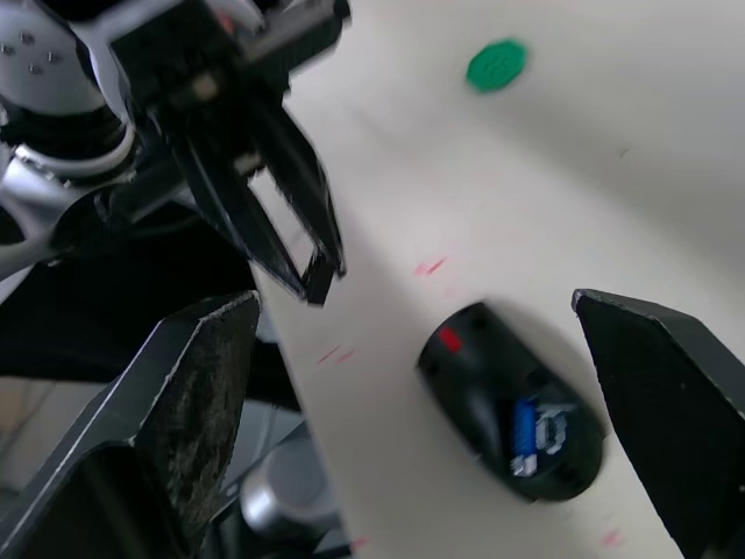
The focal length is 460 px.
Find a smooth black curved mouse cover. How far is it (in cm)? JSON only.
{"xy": [480, 372], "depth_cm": 22.9}
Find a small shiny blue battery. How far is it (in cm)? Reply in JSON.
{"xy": [524, 465], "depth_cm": 20.9}
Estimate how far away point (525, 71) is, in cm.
33.1
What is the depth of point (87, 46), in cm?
14.7
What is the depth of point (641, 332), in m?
0.08
